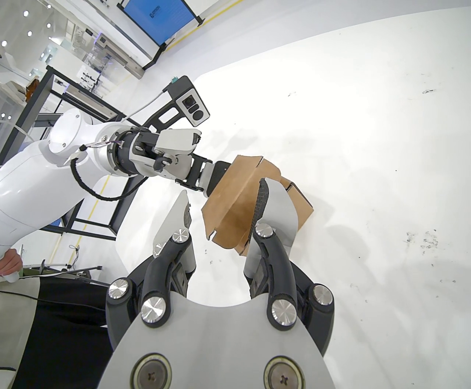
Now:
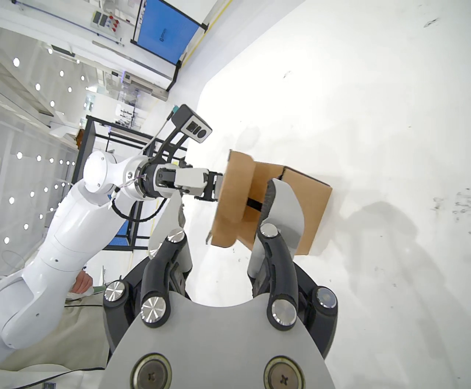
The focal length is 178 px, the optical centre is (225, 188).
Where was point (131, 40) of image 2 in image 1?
[119, 4]
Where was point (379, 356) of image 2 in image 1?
[346, 363]
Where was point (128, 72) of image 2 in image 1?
[104, 35]
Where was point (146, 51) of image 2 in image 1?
[131, 20]
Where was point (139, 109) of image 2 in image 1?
[105, 78]
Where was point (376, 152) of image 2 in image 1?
[364, 186]
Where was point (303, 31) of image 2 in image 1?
[315, 62]
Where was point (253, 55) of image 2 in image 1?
[260, 66]
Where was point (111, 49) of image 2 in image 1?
[92, 5]
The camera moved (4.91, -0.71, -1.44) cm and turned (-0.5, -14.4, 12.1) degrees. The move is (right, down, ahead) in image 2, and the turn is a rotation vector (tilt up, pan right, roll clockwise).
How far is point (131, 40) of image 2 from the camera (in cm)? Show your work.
In image 1: (119, 4)
Lens distortion: too large to triangulate
Depth by eye ≈ 274.2 cm
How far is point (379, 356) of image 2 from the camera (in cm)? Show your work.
In image 1: (346, 363)
Lens distortion: too large to triangulate
Depth by eye ≈ 12.2 cm
